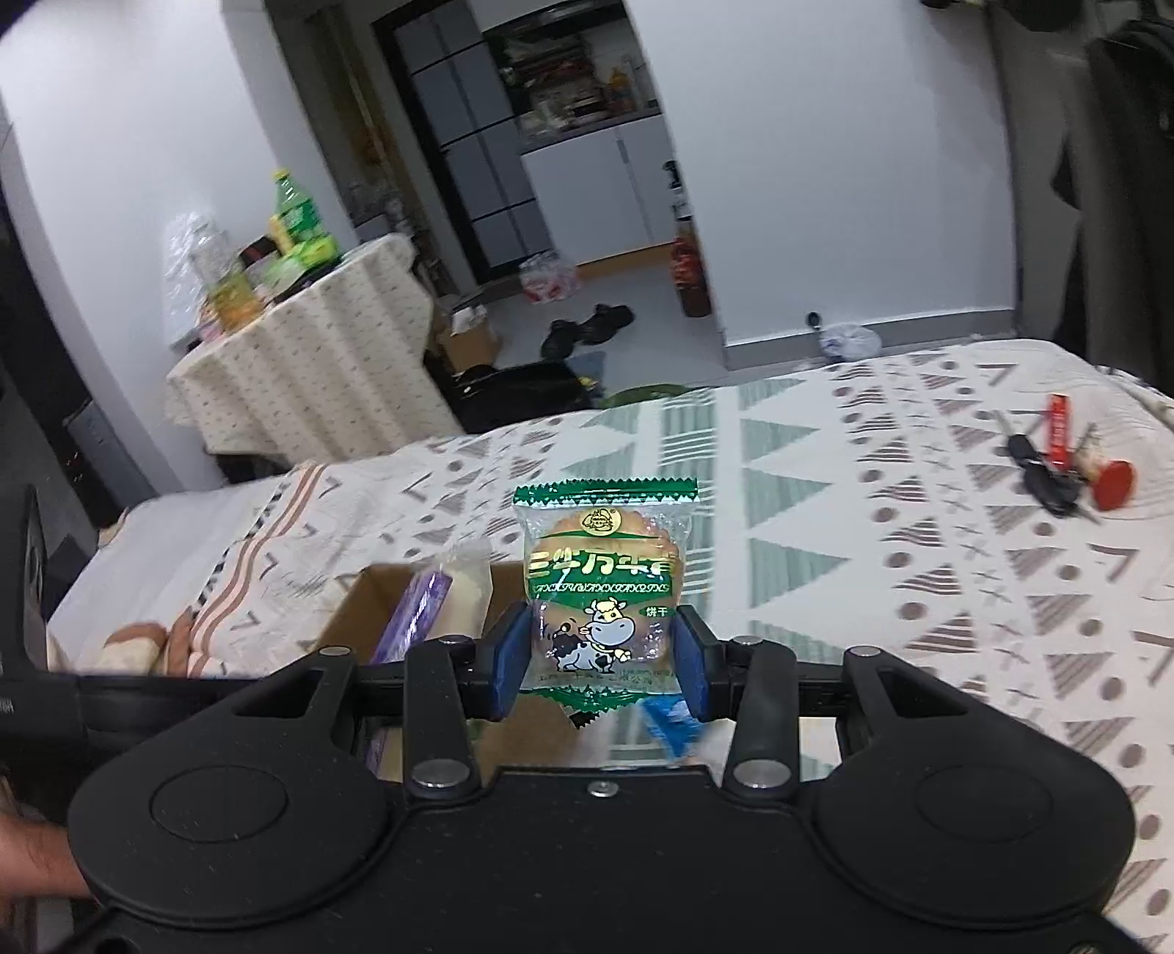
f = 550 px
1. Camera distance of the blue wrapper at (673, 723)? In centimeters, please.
28.9 centimeters or so.
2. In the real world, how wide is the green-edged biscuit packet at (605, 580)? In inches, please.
About 1.6 inches.
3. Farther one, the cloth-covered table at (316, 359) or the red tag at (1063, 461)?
That's the cloth-covered table.
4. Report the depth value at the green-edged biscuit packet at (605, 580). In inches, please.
Around 5.6 inches.
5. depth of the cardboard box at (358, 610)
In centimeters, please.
It's roughly 36.0 centimeters from the lens.
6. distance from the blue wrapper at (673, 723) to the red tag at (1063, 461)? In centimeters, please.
My estimate is 36.9 centimeters.
